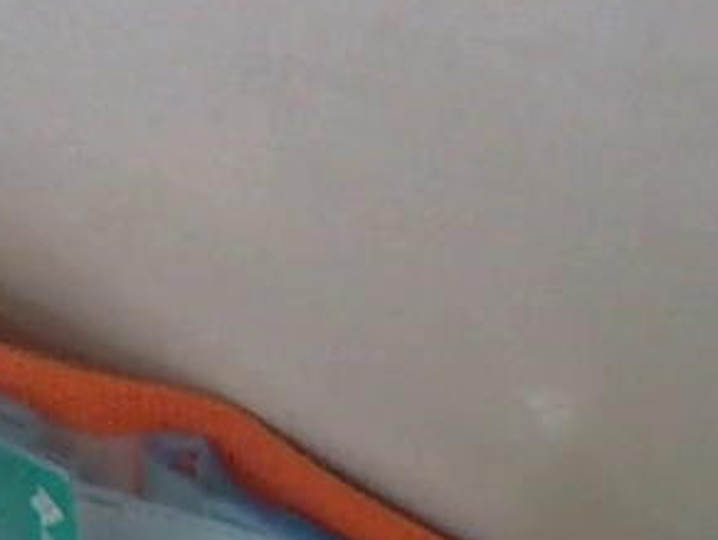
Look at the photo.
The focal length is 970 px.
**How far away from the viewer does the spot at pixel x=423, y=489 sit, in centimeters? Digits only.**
9.4

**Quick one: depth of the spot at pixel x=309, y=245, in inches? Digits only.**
3.6

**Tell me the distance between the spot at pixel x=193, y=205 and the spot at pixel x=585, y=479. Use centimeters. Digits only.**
4.8

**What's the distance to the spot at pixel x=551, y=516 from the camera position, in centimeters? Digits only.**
8.5

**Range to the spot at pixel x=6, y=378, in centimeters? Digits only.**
11.5

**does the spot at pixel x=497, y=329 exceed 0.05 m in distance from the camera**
Yes

